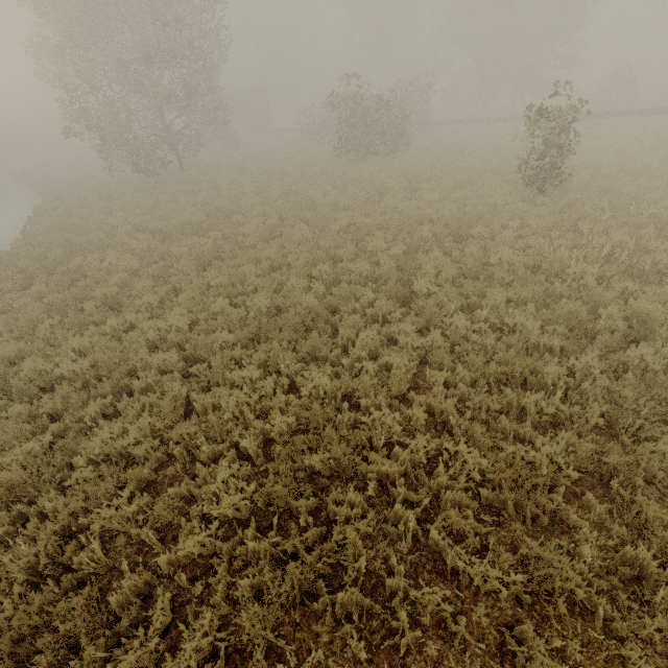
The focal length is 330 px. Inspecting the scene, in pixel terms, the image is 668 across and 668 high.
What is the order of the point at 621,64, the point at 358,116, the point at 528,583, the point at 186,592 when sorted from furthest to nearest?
the point at 621,64 → the point at 358,116 → the point at 186,592 → the point at 528,583

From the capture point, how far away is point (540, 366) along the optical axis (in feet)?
17.2

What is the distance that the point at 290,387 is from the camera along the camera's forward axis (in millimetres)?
6281

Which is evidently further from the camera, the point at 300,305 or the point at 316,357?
the point at 300,305

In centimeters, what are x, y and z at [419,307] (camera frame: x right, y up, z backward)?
(189, 59, -743)

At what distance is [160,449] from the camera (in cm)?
525

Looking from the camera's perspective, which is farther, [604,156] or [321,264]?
[604,156]

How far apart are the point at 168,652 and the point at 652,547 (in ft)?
16.5

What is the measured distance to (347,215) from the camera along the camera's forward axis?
12828 mm

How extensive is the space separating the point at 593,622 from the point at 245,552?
3584 mm

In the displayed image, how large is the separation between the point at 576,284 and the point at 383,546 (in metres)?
6.80

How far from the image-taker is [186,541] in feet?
12.4

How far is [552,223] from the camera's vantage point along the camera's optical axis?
9633 mm

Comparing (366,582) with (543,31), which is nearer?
(366,582)

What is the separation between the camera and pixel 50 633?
339 cm

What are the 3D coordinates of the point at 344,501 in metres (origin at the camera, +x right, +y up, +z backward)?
(0.14, -2.19, -4.38)

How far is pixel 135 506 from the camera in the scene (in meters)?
4.12

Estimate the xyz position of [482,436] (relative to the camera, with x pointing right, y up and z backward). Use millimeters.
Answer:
(2020, -1396, -4535)

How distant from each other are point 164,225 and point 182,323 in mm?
8944

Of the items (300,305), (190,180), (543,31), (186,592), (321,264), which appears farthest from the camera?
(543,31)

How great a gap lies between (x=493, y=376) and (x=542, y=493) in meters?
1.99
